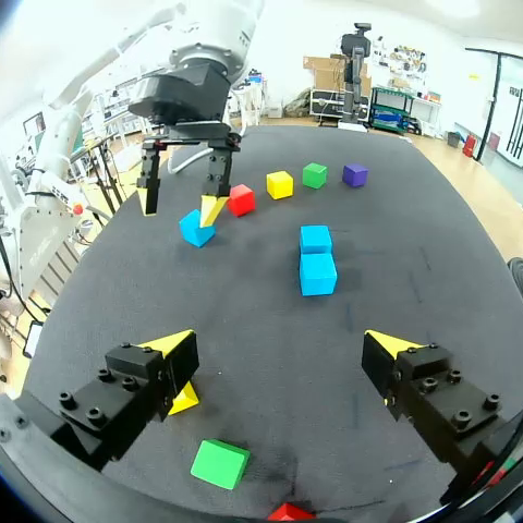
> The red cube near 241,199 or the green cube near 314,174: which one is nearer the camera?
red cube
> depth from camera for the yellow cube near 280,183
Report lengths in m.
0.33
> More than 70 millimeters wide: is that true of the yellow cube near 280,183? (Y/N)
N
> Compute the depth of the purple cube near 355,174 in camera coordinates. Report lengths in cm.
36
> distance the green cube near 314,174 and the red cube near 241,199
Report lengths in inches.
5
